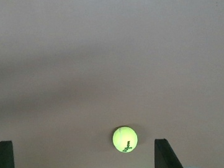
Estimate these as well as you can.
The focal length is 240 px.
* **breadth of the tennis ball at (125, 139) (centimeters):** 7.0
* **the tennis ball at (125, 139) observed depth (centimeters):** 64.8
